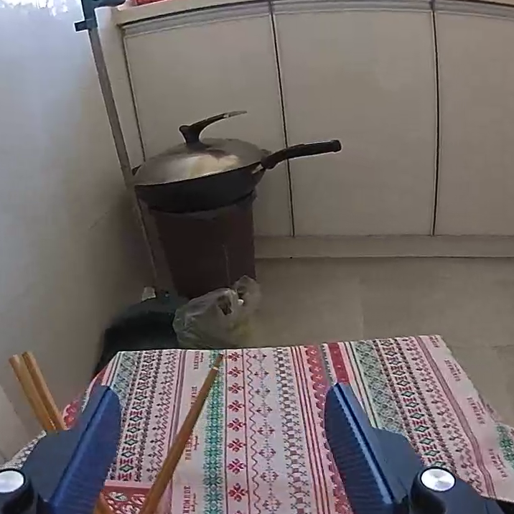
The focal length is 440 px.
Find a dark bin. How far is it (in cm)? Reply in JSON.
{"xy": [209, 247], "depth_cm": 100.5}
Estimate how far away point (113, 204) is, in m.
1.045
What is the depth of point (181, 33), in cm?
100.0
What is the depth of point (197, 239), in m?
0.996
